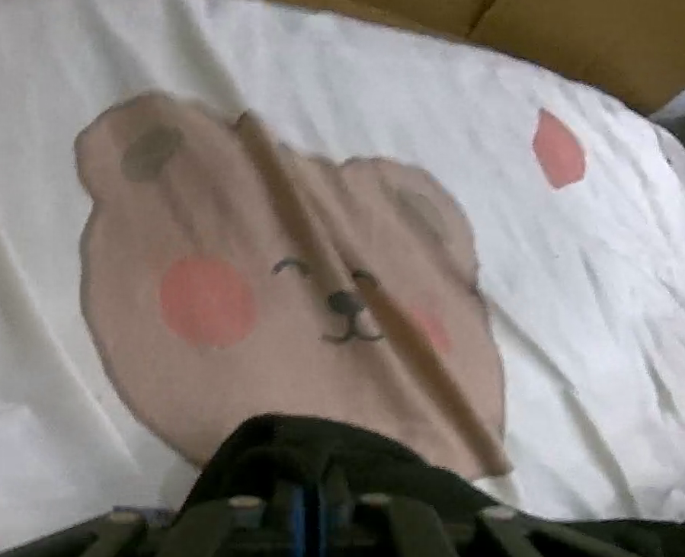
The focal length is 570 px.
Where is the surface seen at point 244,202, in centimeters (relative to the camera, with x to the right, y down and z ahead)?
(-3.9, -3.1, 23.0)

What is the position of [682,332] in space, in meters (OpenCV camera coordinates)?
(0.226, 0.030, 0.335)

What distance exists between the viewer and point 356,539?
0.313 ft

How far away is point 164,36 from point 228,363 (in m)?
0.179

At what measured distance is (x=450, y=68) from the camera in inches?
14.26

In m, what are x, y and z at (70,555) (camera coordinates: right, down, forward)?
(-0.043, 0.043, 0.076)

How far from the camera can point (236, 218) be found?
0.224 metres

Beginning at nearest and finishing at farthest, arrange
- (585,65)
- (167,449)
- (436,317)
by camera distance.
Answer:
(167,449) < (436,317) < (585,65)

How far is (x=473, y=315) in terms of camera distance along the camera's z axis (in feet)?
0.835

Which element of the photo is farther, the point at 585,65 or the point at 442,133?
the point at 585,65

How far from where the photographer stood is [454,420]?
0.712 feet

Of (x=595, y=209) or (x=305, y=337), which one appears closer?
(x=305, y=337)

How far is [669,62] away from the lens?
1.409ft

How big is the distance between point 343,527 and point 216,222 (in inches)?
5.72

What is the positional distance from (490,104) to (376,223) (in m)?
0.159

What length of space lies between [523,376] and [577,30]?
0.318m

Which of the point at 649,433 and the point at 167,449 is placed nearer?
the point at 167,449

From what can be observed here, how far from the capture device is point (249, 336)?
0.199m

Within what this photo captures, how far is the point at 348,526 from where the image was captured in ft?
0.328

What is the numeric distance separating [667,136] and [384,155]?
345mm

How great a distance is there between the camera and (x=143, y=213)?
20.8 centimetres

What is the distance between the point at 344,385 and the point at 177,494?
7.2 centimetres

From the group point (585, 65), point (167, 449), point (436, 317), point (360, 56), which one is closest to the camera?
point (167, 449)
